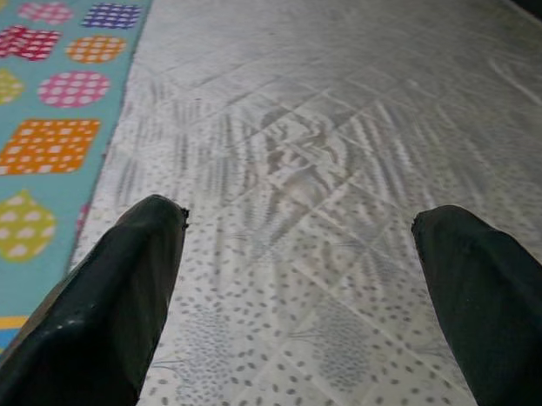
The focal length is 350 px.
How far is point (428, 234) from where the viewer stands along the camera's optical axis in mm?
95

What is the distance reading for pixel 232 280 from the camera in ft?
1.442

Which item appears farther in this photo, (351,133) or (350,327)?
(351,133)

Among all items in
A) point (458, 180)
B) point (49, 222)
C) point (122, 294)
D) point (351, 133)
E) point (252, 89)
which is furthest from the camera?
point (252, 89)

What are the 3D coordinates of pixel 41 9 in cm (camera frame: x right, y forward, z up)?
(-56.1, 87.0, 47.4)

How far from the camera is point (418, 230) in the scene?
103 mm

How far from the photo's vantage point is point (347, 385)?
37.0cm

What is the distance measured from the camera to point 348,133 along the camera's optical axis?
0.655 metres

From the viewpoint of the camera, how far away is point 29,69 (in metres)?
0.710

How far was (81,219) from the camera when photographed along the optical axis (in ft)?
1.581

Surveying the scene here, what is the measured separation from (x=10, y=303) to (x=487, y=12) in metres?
1.454

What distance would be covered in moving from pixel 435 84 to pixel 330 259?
0.573 meters

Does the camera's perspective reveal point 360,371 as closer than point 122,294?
No

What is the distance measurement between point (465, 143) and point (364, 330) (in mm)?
448

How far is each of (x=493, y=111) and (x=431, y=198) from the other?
0.356m

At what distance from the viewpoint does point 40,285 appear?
0.415 meters

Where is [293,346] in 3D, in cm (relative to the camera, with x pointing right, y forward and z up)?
(2.5, 39.3, -15.8)

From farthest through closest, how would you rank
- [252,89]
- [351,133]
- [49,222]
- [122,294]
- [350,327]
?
[252,89] > [351,133] > [49,222] > [350,327] > [122,294]

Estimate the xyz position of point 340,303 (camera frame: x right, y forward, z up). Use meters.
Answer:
(0.084, 0.429, -0.122)

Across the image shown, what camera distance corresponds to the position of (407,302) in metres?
0.437

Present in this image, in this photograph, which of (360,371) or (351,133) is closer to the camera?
(360,371)

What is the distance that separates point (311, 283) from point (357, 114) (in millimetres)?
394

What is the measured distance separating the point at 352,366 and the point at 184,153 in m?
0.400
